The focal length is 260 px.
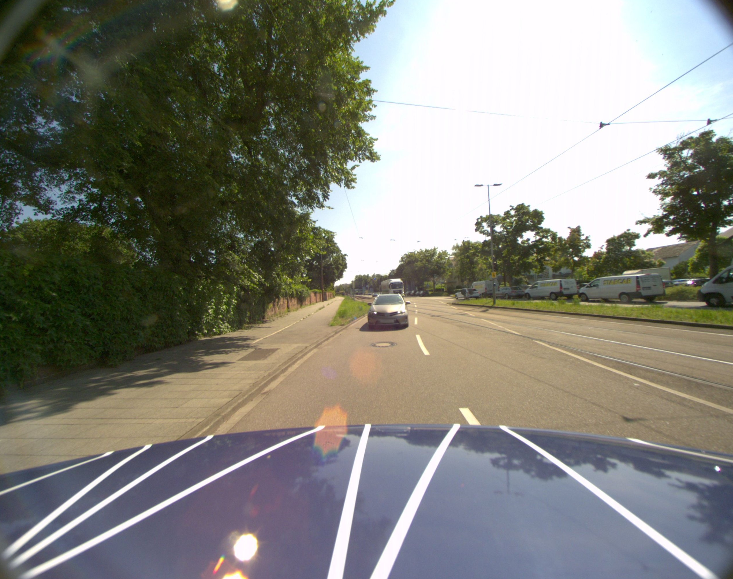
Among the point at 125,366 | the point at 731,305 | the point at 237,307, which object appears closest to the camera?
the point at 125,366

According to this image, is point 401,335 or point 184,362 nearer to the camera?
point 184,362

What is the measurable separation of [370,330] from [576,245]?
2369 centimetres

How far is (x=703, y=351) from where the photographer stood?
588 cm

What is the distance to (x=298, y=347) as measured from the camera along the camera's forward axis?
7895 millimetres

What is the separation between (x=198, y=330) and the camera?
345 inches

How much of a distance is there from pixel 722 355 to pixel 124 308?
1332 cm

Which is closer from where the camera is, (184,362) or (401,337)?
(184,362)

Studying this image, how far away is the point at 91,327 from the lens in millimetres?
5403

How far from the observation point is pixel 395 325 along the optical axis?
41.8 ft

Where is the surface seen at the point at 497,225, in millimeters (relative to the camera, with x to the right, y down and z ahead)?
(18919, -9205, 37958)

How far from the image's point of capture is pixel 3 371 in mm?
4091

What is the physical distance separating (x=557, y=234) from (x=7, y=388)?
1632 inches

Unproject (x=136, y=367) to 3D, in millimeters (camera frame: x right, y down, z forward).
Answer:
(-5200, 1768, 5950)

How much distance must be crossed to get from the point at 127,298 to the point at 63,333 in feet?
4.72

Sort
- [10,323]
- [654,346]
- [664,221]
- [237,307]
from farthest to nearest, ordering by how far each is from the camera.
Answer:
[664,221] > [237,307] > [654,346] > [10,323]

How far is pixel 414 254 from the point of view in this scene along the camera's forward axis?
75.7 meters

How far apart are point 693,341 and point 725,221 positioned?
53.9ft

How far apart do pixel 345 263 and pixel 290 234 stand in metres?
53.9

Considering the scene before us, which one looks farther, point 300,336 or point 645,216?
point 645,216

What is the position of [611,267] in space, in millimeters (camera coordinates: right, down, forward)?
(41301, -3602, 43944)

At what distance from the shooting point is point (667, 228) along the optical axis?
1637 cm

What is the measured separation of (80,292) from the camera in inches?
202
